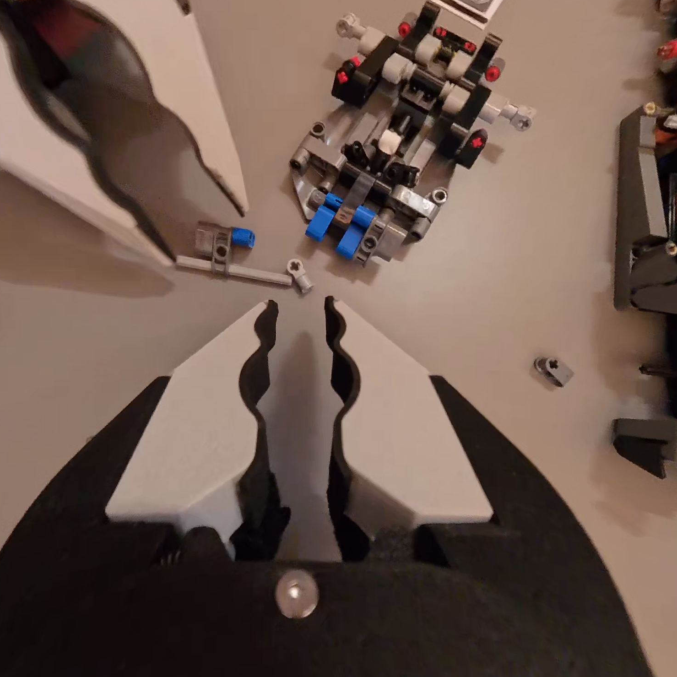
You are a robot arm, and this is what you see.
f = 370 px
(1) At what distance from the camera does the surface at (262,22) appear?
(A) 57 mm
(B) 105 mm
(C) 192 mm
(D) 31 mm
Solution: (C) 192 mm
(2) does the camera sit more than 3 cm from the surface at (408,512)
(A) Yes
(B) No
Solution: (A) Yes
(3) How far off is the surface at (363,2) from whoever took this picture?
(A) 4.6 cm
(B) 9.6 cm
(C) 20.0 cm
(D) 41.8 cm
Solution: (C) 20.0 cm
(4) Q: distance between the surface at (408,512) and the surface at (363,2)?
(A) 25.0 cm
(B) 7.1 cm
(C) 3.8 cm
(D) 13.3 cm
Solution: (A) 25.0 cm
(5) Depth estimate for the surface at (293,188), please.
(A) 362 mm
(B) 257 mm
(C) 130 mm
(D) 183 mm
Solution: (D) 183 mm
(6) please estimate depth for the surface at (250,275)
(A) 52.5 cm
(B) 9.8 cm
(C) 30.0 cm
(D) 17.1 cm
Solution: (D) 17.1 cm
